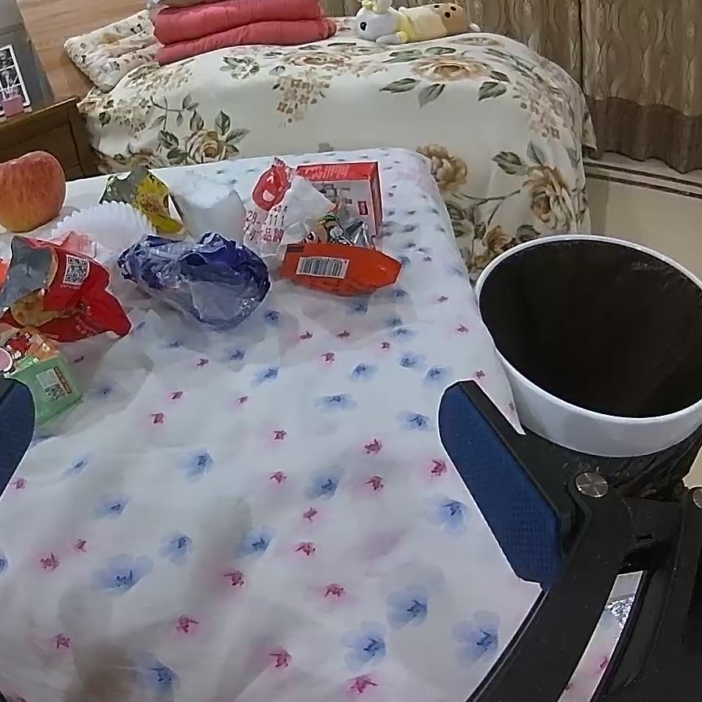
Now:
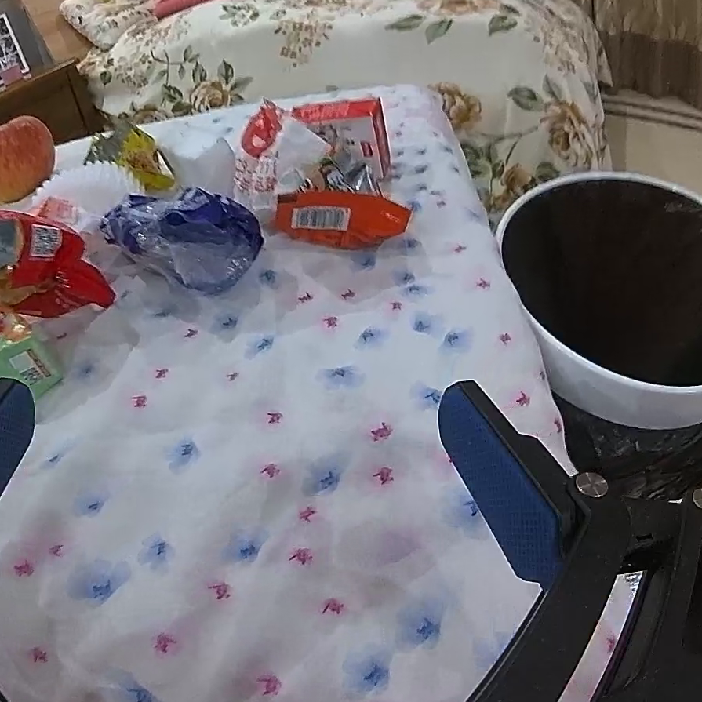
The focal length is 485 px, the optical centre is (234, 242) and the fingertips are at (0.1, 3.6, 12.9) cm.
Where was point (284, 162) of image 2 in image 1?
[291, 216]
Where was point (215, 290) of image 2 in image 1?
[225, 325]
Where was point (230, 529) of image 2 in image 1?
[242, 528]
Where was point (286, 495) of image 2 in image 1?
[291, 499]
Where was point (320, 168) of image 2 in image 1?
[323, 223]
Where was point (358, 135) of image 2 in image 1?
[356, 195]
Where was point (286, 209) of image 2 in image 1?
[293, 258]
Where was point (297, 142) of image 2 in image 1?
[304, 199]
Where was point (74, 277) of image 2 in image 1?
[94, 306]
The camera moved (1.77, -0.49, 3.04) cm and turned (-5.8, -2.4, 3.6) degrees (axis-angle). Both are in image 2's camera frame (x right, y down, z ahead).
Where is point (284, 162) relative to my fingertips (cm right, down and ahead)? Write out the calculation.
In image 1: (291, 216)
Lens distortion: small
Corrected for the turn = (291, 216) rotated by (5.8, 2.4, -3.6) degrees = (309, 162)
Disparity in x = 309 - 284 = 25 px
Pixels from centre = 309 - 234 = 75 px
Depth = (focal length × move right - pixels from centre × move ahead) / disparity = (485 × 1.77 - 75 × 3.04) / 25 = (858.45 - 228) / 25 = 630.45 / 25 = 25.2 cm
Right of the camera = (x - centre x) × depth / focal length = (284 - 234) × 25.2 / 485 = 2.6 cm
Down from the camera = (y - centre y) × depth / focal length = (162 - 242) × 25.2 / 485 = -4.2 cm
From the fingertips = (right, down, depth) - fingertips = (2.6, -4.2, 25.2) - (0.1, 3.6, 12.9) = (2.5, -7.8, 12.3) cm
Between the fingers? no
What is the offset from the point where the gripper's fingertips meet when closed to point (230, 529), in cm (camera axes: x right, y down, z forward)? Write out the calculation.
In image 1: (242, 528)
Lens distortion: noticeable, but triangulation still works here
Corrected for the turn = (242, 528) rotated by (5.8, 2.4, -3.6) degrees = (277, 464)
Disparity in y = 464 - 529 = -65 px
Pixels from centre = 464 - 242 = 222 px
Depth = (focal length × move down - pixels from centre × move ahead) / disparity = (485 × (-0.49) - 222 × 3.04) / (-65) = (-237.65 - 674.88) / (-65) = -912.53 / (-65) = 14.0 cm
Right of the camera ≈ -0.1 cm
Down from the camera ≈ 9.5 cm
From the fingertips = (right, down, depth) - fingertips = (-0.1, 9.5, 14.0) - (0.1, 3.6, 12.9) = (-0.2, 5.9, 1.1) cm
Between the fingers? no
